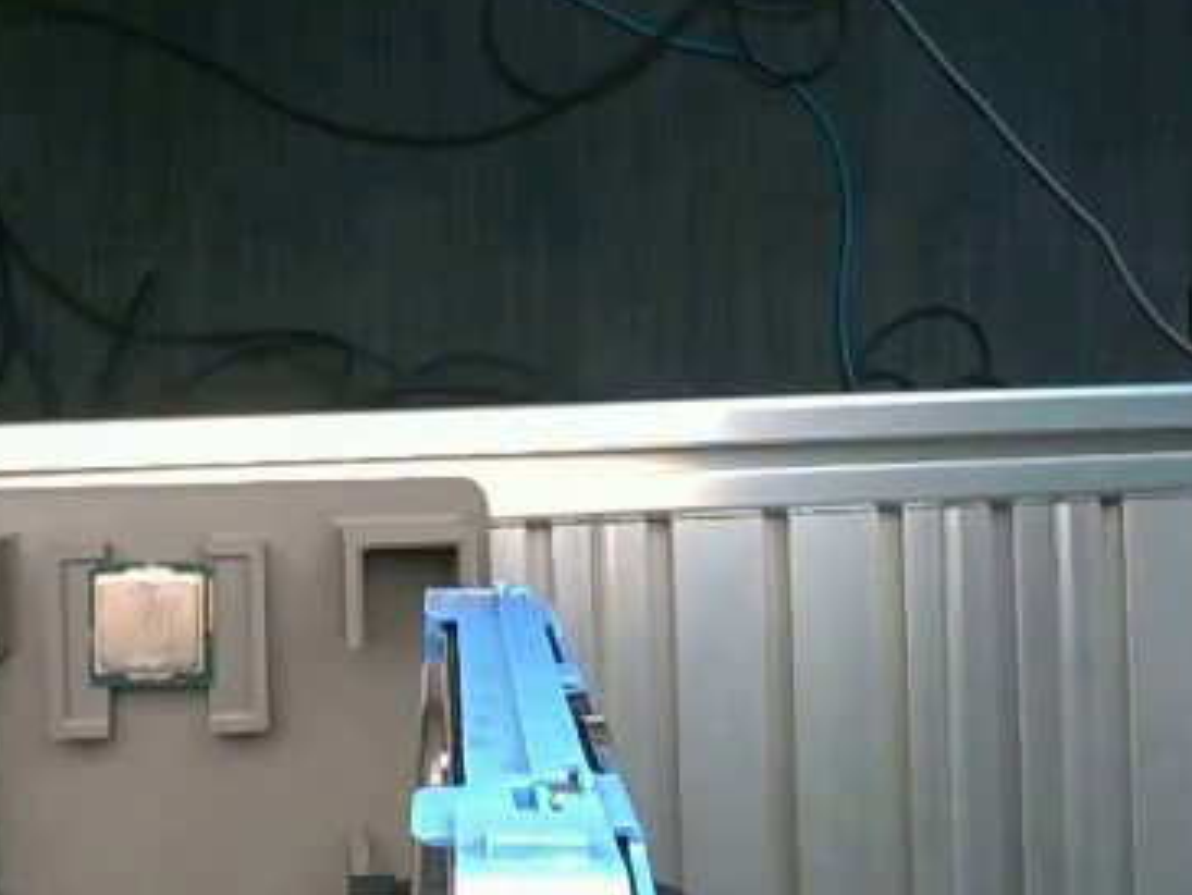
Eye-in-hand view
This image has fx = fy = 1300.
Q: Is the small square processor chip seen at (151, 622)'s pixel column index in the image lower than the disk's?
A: yes
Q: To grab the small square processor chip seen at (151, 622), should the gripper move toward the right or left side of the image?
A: left
